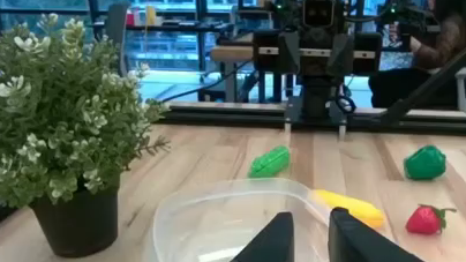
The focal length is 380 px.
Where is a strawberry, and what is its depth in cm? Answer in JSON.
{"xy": [427, 222], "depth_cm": 41.8}
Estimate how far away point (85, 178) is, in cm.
29.6
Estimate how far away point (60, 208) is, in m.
0.34
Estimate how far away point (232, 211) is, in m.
0.43
